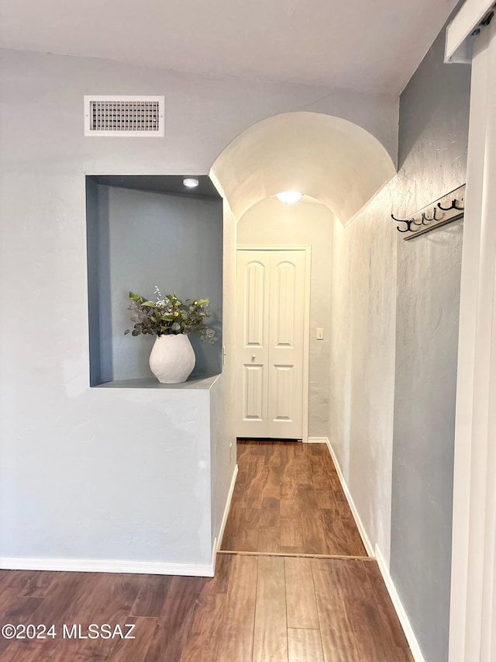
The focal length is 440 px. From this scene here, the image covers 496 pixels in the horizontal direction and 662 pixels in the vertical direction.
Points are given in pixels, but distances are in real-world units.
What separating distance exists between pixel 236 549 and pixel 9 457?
1.31 m

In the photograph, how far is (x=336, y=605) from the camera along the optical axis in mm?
1965

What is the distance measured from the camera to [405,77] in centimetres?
186

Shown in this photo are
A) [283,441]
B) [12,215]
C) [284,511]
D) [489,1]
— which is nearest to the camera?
[489,1]

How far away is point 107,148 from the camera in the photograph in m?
2.10

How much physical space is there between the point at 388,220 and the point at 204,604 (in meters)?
2.00

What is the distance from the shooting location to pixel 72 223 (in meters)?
2.13

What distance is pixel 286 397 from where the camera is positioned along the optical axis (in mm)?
4488

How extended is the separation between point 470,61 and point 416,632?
6.37ft

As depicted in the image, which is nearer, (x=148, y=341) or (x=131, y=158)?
(x=131, y=158)

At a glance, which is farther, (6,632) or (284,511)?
(284,511)

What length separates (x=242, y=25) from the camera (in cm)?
162

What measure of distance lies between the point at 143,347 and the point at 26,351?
0.60 meters

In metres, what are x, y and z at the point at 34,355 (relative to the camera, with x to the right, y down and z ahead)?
(-1.06, 0.12, 2.18)

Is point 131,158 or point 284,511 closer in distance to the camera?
point 131,158

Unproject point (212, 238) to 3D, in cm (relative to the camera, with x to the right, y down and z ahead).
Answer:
(-20, -54, 255)

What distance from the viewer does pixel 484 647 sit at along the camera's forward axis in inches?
43.9

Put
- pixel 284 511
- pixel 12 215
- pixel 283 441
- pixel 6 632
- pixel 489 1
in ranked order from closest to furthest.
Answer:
pixel 489 1 < pixel 6 632 < pixel 12 215 < pixel 284 511 < pixel 283 441

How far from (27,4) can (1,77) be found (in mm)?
561

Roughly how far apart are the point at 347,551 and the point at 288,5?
8.43ft

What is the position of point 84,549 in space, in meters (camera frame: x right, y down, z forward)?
(-0.83, 1.10, 2.21)

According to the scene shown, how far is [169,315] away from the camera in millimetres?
2211

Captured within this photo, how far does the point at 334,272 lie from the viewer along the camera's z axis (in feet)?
13.9
